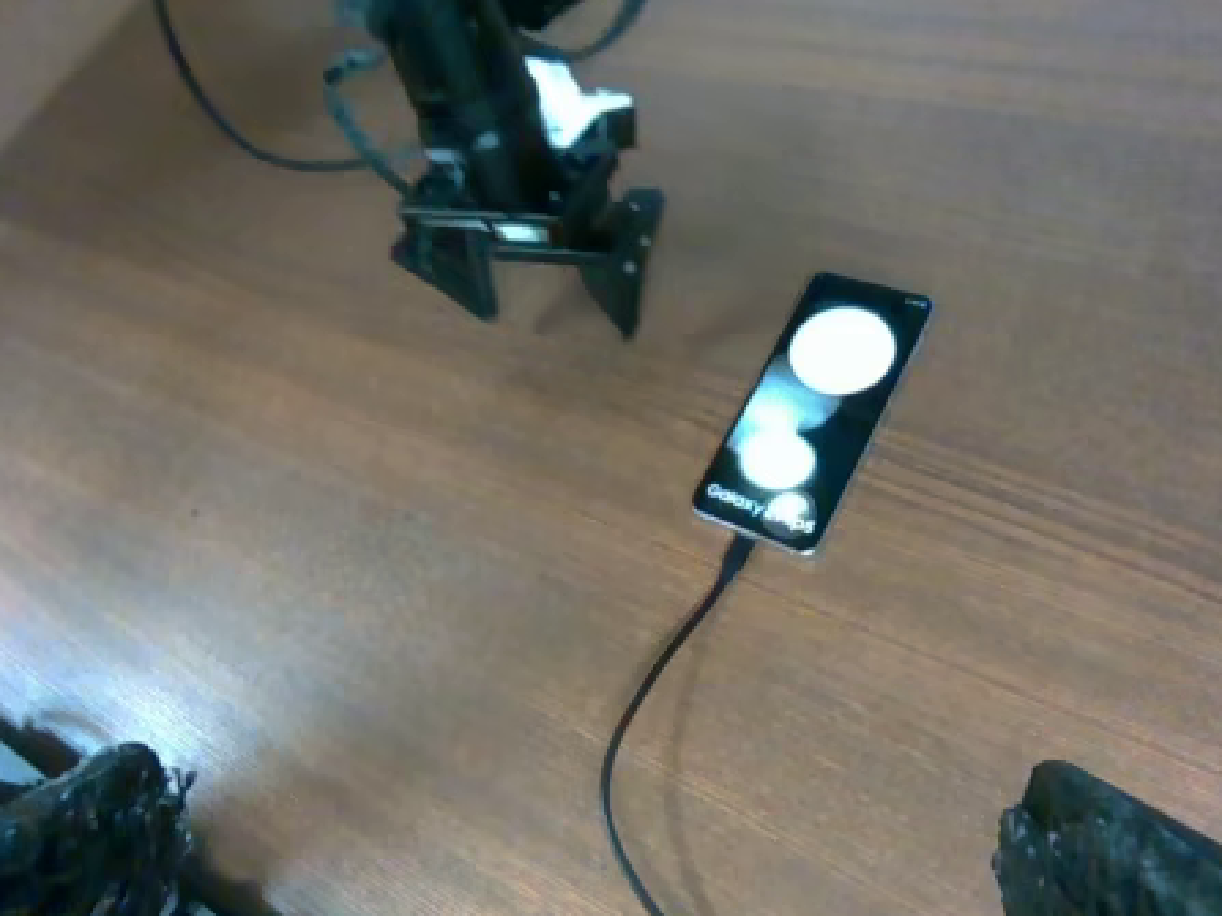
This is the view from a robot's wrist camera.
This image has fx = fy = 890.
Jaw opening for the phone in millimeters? 67 mm
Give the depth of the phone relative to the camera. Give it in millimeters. 463 mm
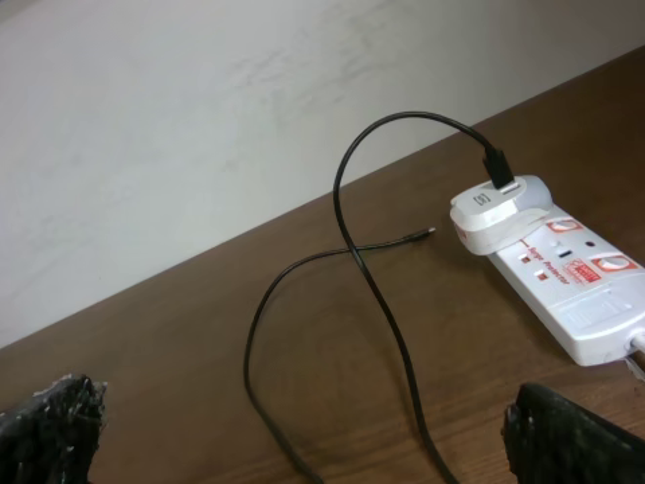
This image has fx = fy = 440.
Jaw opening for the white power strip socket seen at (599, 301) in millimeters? 69 mm
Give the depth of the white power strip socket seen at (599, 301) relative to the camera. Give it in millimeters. 255 mm
